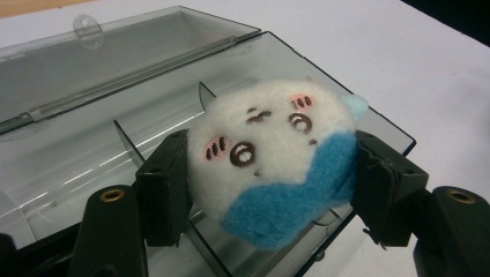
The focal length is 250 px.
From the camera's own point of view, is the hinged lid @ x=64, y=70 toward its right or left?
left
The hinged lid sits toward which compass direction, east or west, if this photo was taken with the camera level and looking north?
west
